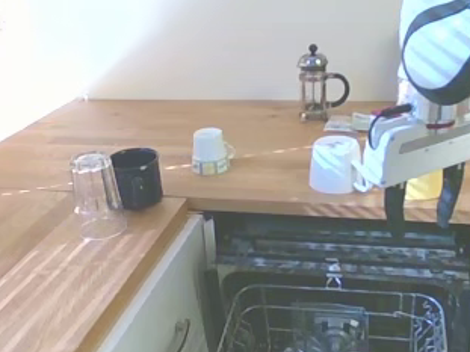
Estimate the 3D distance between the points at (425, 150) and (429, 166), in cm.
2.7
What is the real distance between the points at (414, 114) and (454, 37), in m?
0.174
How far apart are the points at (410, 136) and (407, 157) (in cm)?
2.7
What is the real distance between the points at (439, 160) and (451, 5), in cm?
25.7
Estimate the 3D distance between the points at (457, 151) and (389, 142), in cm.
12.7
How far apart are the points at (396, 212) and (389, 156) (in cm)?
9.3
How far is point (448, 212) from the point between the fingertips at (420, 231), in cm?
4.7
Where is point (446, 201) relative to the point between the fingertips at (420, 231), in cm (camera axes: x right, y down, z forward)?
3.5, -4.2, -0.1
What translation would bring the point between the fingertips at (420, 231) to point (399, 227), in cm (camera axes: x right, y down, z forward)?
-4.2, -1.0, -4.1
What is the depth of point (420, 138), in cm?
75.3
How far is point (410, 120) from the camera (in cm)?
74.6
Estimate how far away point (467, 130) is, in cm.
79.2
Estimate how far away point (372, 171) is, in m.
0.741
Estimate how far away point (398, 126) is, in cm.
72.8
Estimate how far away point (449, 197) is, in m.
0.826
